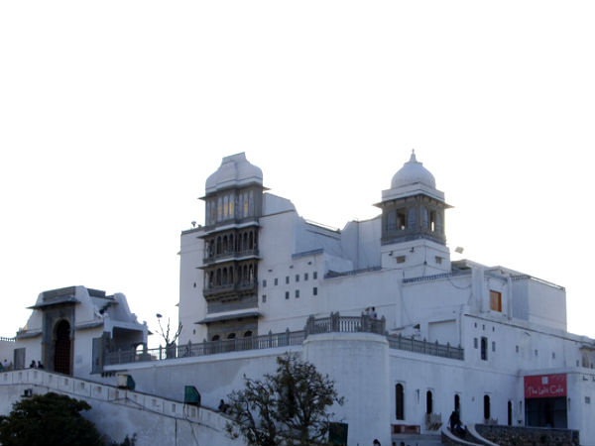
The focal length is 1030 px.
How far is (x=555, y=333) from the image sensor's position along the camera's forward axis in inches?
2394

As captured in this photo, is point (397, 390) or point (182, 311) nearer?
point (397, 390)

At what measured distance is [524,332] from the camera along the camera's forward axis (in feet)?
189

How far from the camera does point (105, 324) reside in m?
57.9

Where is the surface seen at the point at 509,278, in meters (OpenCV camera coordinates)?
(12.37, 3.27, 60.22)

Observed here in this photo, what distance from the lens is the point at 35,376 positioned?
52031mm

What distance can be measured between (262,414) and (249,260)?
35587 millimetres

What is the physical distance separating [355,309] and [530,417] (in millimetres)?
12368

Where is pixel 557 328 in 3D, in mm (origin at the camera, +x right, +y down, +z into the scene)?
(16244, 6591, 64312)

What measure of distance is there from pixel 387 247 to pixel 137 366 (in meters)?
18.0

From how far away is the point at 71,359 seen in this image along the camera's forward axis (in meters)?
59.5

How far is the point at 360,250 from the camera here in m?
70.0

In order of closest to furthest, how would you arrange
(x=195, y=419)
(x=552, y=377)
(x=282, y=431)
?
(x=282, y=431), (x=195, y=419), (x=552, y=377)

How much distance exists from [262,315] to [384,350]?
2490 cm

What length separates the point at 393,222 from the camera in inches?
2537

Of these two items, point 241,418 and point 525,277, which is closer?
point 241,418

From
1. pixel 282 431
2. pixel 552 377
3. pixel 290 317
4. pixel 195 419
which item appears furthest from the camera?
pixel 290 317

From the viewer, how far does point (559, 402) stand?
53844 millimetres

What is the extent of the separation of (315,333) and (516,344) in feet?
58.0

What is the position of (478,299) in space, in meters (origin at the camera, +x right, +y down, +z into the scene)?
(9.84, 4.18, 56.03)

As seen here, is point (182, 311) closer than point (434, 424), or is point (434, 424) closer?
point (434, 424)

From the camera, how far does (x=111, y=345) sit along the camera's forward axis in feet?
190

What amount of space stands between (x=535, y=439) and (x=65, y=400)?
71.7ft
